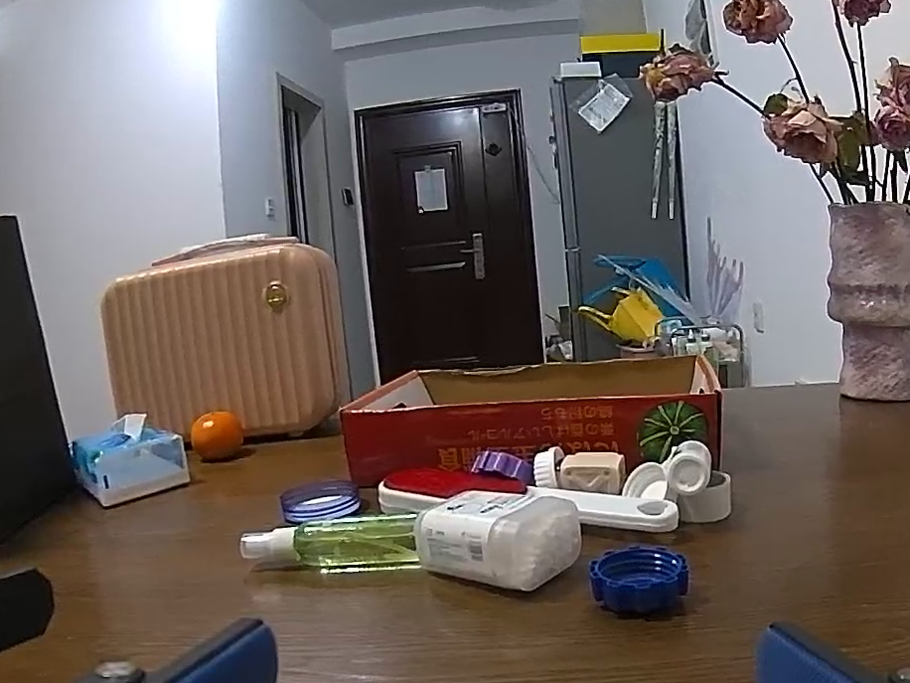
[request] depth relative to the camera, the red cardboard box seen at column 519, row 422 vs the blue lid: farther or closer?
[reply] farther
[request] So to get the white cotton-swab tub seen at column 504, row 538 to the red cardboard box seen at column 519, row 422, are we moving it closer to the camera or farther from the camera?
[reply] farther
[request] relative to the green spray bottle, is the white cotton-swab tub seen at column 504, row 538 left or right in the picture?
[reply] right
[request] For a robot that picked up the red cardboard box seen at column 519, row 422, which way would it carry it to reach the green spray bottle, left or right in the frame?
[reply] left
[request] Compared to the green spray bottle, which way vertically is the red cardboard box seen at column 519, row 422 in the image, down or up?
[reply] up
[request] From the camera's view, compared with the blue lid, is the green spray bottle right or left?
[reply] left
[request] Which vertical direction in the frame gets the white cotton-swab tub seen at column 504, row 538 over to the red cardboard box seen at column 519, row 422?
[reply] up
